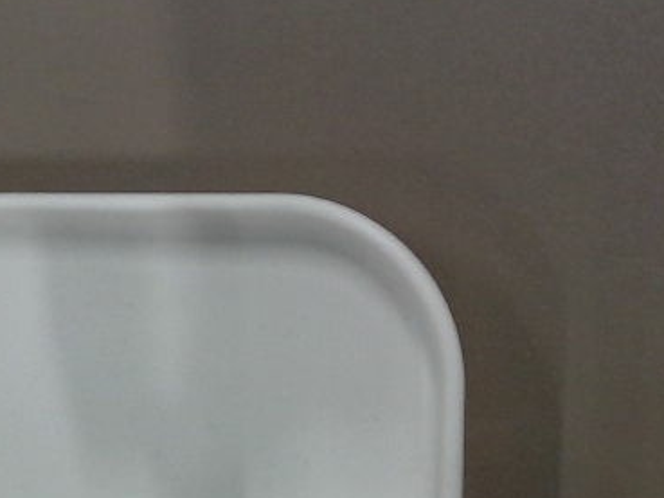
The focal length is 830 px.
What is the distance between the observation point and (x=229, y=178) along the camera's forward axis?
0.574ft

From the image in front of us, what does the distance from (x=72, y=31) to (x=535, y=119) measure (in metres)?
0.101

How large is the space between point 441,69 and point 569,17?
2.5 centimetres

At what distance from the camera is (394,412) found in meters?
0.162

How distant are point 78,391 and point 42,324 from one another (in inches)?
0.64

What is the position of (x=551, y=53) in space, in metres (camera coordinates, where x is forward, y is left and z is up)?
(0.154, -0.040, 0.036)

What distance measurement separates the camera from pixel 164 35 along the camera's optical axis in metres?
0.178

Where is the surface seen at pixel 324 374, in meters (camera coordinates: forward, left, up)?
(0.165, 0.001, -0.025)

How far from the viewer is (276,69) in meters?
0.171

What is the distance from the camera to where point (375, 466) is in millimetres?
163

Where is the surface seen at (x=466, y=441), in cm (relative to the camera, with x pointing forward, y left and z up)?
(16.3, -2.7, -3.8)

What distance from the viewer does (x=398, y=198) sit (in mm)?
164

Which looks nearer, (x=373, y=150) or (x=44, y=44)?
(x=373, y=150)

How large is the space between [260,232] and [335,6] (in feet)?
0.155

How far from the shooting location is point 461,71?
15.9cm

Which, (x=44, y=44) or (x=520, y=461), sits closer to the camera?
(x=520, y=461)

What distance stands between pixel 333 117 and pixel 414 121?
17mm

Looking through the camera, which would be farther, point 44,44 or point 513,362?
point 44,44

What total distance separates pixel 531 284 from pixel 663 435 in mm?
37

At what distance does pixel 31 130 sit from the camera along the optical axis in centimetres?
19.0

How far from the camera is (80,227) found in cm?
18.1
